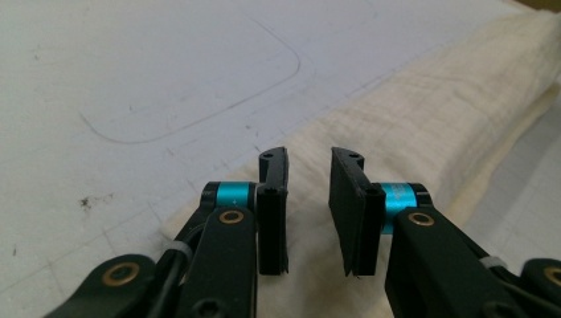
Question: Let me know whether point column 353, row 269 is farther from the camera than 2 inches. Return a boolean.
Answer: True

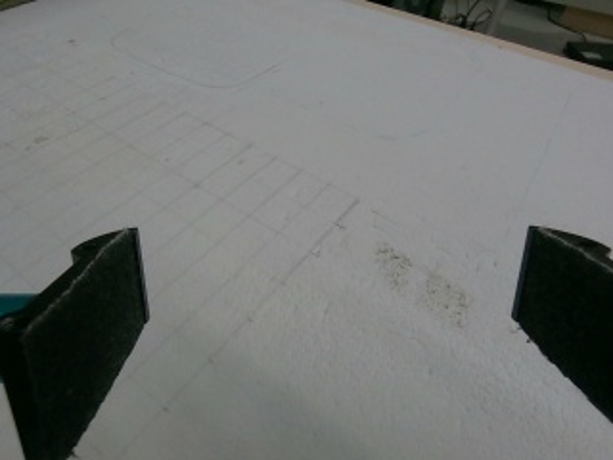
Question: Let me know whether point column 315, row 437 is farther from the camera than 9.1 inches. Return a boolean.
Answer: False

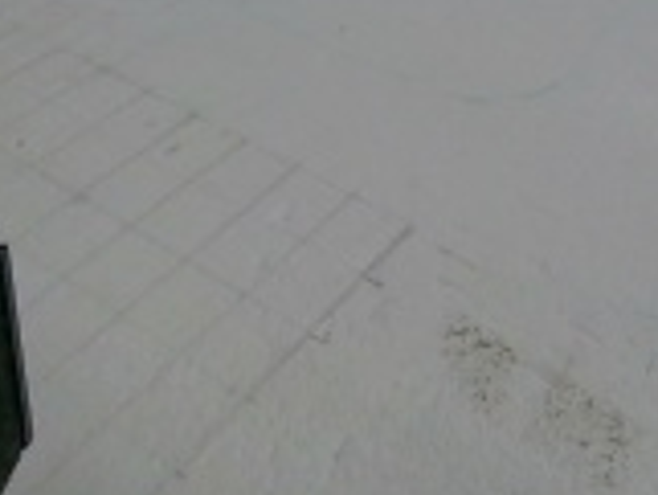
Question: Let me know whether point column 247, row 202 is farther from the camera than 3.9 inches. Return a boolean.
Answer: True

